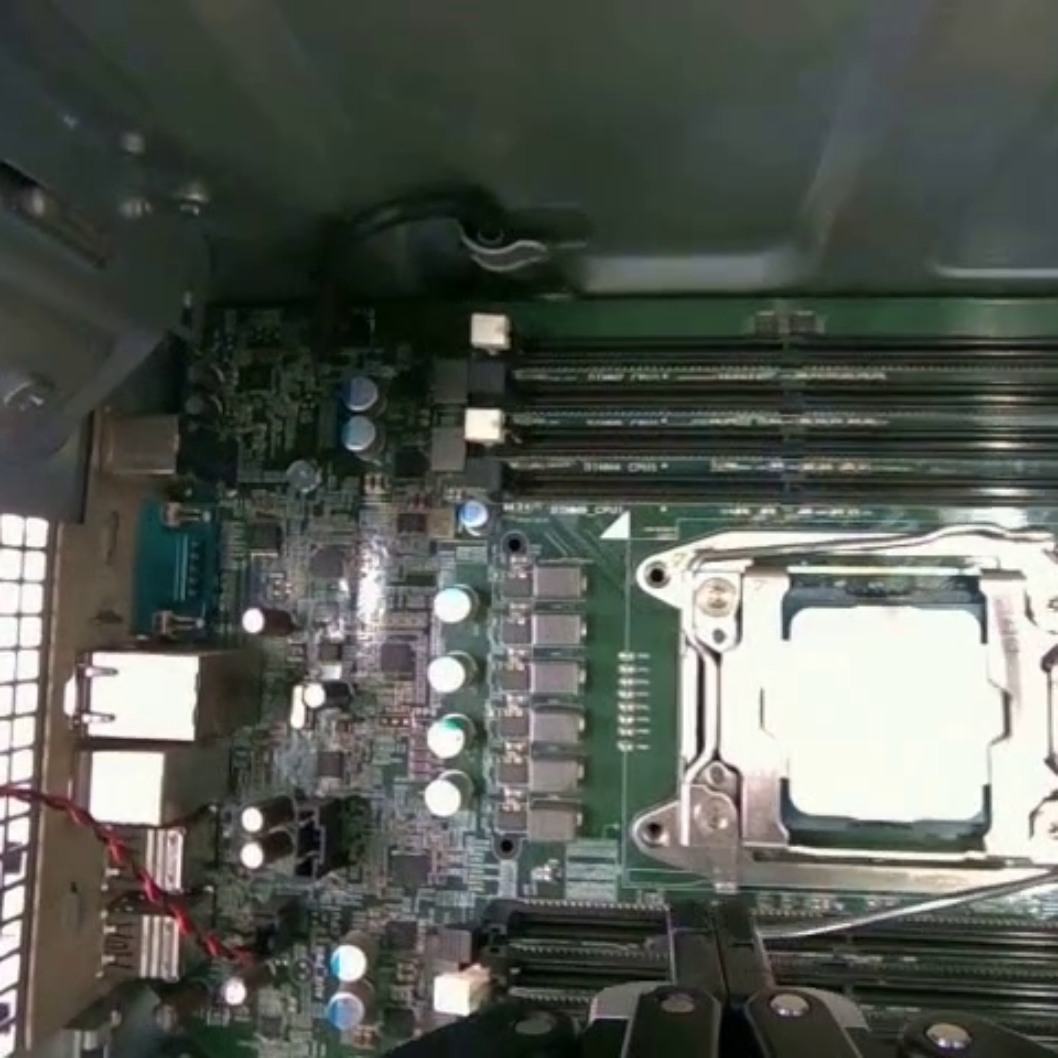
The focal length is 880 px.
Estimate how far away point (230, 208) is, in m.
0.159
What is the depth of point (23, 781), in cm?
16.6
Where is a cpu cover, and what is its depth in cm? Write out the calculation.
Position in the image: (719, 664)
Endpoints: (873, 535), (883, 892)
Size in the image = √((883 - 873)² + (892 - 535)²) = 357 px
Real size ≈ 7.6 cm
Distance from the camera = focal length × real size / size in the image = 880 × 7.6 / 357 = 18.7 cm
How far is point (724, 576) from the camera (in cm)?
18.4
